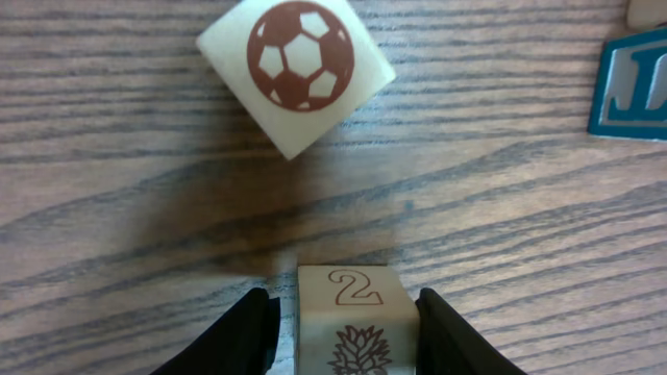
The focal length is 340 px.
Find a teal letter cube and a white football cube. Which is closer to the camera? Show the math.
Teal letter cube: at (637, 84), depth: about 9.6 cm
White football cube: at (297, 63), depth: about 6.8 cm
Depths: 6.8 < 9.6
Answer: white football cube
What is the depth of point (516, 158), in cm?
11.1
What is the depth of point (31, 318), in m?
0.101
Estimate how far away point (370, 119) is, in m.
0.102
